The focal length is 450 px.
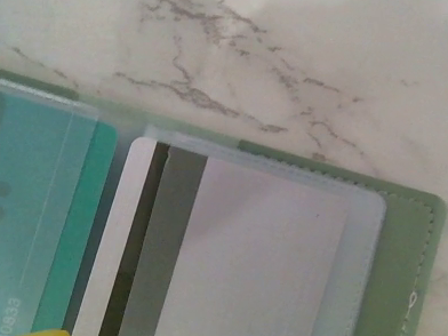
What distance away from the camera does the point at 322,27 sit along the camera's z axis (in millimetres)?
122

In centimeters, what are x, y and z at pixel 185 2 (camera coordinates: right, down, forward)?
(-1.0, -4.5, 12.5)

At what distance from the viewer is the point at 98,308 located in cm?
11.0

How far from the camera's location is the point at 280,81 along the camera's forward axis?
0.400 feet

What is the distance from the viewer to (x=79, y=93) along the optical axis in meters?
0.125

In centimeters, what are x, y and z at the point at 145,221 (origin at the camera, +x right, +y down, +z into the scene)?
(-1.8, 1.3, 11.0)

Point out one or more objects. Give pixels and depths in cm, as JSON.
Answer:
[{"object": "white card", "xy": [234, 305], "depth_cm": 11.0}]

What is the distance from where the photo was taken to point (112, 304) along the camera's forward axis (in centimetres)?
11.0

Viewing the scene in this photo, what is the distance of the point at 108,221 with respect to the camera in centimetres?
11.1

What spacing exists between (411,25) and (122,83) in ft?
0.265

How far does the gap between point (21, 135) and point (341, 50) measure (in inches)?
3.31

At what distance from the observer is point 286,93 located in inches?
4.79

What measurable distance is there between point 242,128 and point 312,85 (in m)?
0.022

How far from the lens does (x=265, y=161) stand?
117 mm

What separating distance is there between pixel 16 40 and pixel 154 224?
6.3 centimetres
